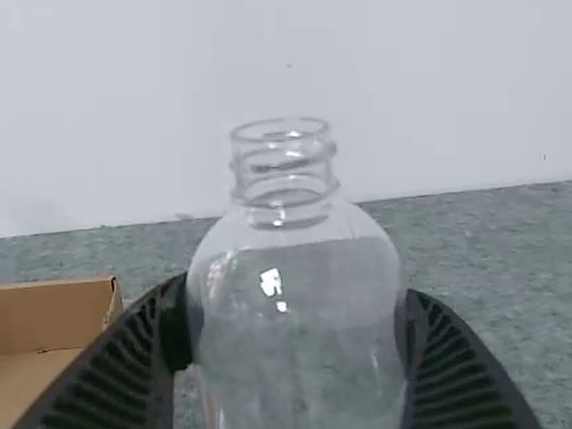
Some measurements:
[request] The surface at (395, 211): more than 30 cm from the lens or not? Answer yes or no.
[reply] yes
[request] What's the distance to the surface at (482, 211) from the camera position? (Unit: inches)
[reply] 21.2 in
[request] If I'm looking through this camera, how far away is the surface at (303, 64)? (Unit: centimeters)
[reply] 48.8 cm
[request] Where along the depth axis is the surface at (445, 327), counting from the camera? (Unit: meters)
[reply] 0.110 m
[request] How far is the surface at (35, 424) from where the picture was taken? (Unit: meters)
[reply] 0.086 m
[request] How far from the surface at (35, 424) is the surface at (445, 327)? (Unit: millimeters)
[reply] 69 mm
